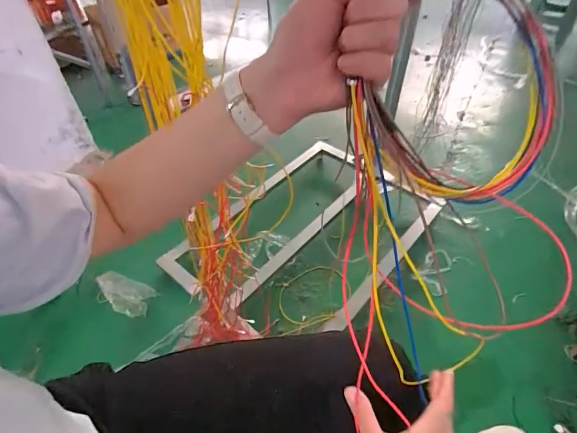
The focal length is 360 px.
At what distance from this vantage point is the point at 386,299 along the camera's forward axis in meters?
1.153

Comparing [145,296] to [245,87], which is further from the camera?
[145,296]

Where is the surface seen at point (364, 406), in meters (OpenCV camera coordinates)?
(0.076, 0.191, 0.358)

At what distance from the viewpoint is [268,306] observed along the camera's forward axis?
1209 mm

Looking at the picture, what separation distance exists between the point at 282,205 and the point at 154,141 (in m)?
1.167

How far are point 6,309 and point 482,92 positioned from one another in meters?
2.182

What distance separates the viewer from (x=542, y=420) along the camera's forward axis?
2.988 ft

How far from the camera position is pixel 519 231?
126.7 centimetres

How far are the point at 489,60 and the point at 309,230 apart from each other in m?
1.672

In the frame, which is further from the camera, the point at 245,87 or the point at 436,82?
the point at 436,82

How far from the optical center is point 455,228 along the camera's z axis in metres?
1.329

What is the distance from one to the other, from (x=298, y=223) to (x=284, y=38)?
136.7 centimetres

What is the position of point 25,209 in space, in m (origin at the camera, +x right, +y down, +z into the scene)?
(-0.187, -0.005, 0.253)

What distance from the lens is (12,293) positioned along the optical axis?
0.256 metres

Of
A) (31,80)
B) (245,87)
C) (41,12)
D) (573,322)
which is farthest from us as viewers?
(41,12)

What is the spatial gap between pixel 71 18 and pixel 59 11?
260 mm

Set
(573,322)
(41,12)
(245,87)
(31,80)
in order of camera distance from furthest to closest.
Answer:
(41,12)
(31,80)
(573,322)
(245,87)

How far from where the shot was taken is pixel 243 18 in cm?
249.5

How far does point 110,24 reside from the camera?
1570mm

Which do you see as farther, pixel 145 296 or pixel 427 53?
pixel 427 53

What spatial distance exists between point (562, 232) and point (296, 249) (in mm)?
1037

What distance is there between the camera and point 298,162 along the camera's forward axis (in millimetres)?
1524

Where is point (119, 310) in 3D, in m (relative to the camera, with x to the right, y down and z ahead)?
(-0.549, 0.304, 1.158)
